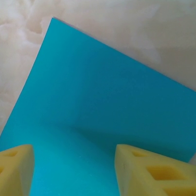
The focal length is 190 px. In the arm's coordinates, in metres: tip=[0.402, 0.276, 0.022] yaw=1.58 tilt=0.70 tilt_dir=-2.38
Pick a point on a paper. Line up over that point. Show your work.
Paper: pixel (113, 94)
Spot straight below the gripper: (86, 147)
Error right in the picture ≈ 0.016 m
Error up in the picture ≈ 0.029 m
Picture right, in the arm's axes = (cos(yaw), sin(yaw)) = (cos(1.58), sin(1.58)) = (-0.009, 1.000)
Picture up, in the arm's axes = (-sin(yaw), cos(yaw)) = (-1.000, -0.009)
Move = error right · picture right + error up · picture up = 0.016 · (-0.009, 1.000) + 0.029 · (-1.000, -0.009) = (-0.029, 0.016) m
Goal = tip + move = (0.402, 0.276) + (-0.029, 0.016) = (0.373, 0.292) m
Length of the move = √((-0.029)² + 0.016²) = 0.033 m
Lined up before the move (within 0.02 m)? 0.033 ≥ 0.02, so no
